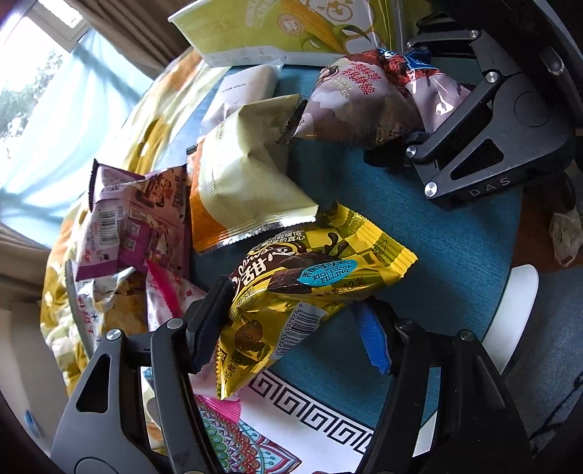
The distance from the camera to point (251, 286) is 4 inches.
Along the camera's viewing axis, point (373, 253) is 4 inches out.
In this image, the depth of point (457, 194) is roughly 3 inches.
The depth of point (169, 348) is 2 inches.
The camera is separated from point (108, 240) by 5 inches.
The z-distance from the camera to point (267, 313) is 3 inches.
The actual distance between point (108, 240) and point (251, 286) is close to 5 inches.
